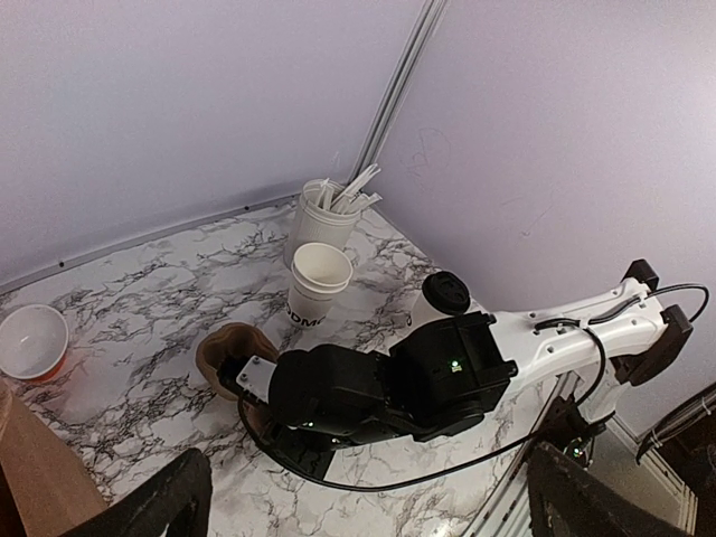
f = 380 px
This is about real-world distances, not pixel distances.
Input: Can you estimate how far the spot at pixel <587, 217> is from the spot at pixel <499, 395>?
Output: Looks like 57.9 cm.
Input: Estimate the distance from the camera to the spot at pixel <239, 96>.
Output: Close to 58.9 cm.
Input: Need the closer of the spot at pixel <444, 437> and the spot at pixel <418, 376> to the camera.
Output: That's the spot at pixel <418, 376>.
Input: Who's farther from the camera here, the spot at pixel <499, 395> or the spot at pixel <596, 149>?
Output: The spot at pixel <596, 149> is further.
Input: So is the spot at pixel <414, 63> further from the camera than 200 cm, would you say?
Output: no
